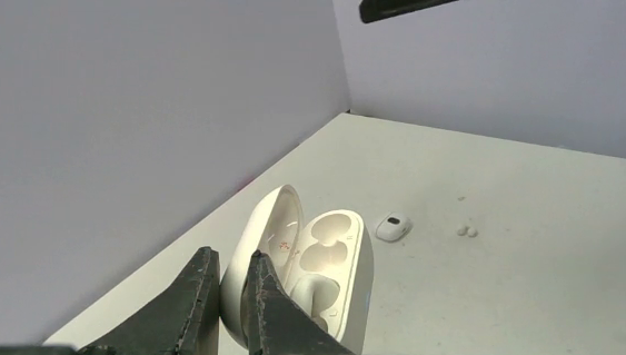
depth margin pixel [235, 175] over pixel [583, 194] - 208 mm
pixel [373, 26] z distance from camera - 1012 mm
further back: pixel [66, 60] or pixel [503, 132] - pixel [503, 132]
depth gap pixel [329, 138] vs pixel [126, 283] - 257 mm
